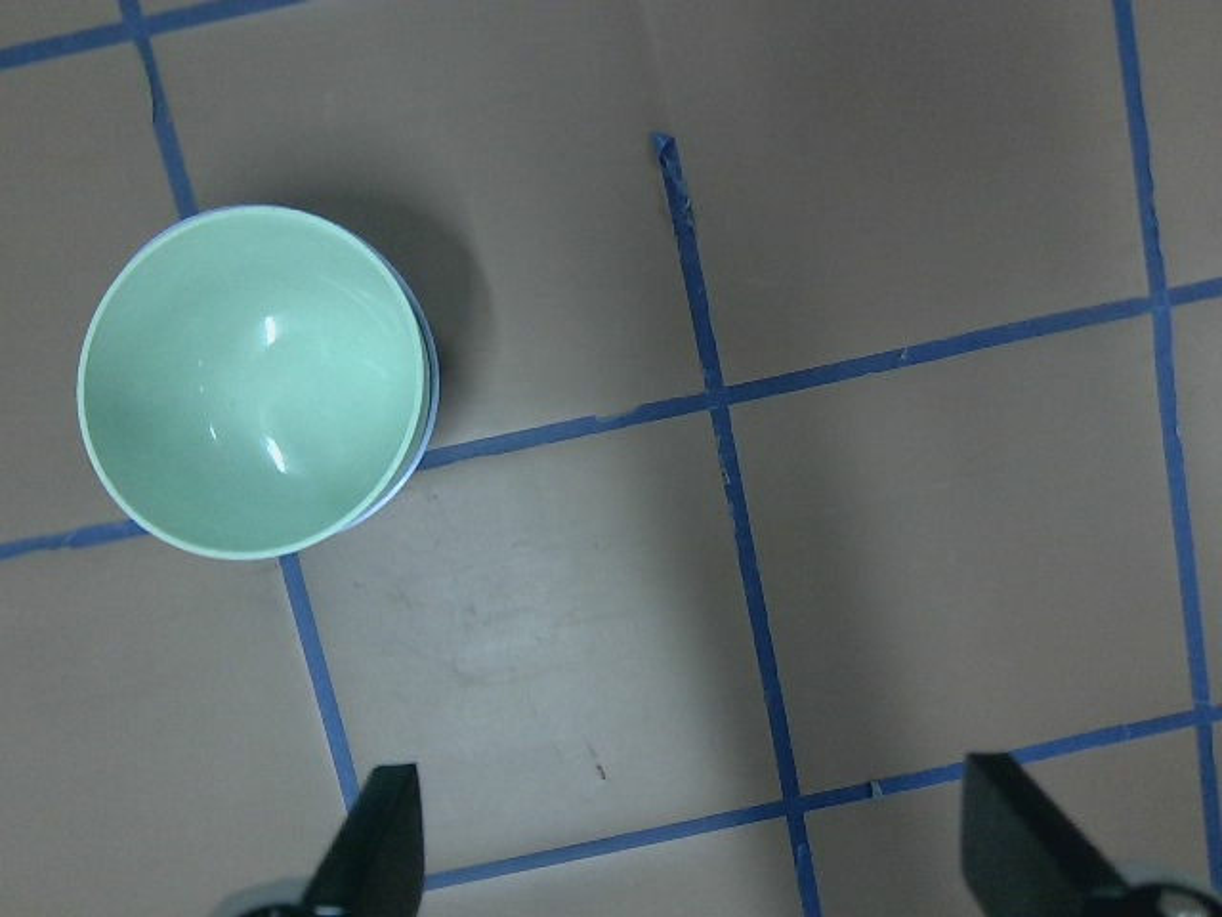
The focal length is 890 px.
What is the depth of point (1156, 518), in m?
0.48
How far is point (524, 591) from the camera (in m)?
0.48
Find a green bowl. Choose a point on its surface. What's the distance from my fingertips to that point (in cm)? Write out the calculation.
Where the fingertips would meet: pixel (684, 779), depth ≈ 16.0 cm
Green bowl: pixel (256, 381), depth ≈ 44.3 cm
Forward = object depth - fingertip depth = 44.3 - 16.0 = 28.3 cm
Right of the fingertips ≈ -19.2 cm
Down from the fingertips ≈ -9.8 cm
Distance = sqrt(forward^2 + right^2 + down^2) = sqrt(28.3^2 + (-19.2)^2 + (-9.8)^2) = 35.6 cm
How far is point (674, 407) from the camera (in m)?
0.47
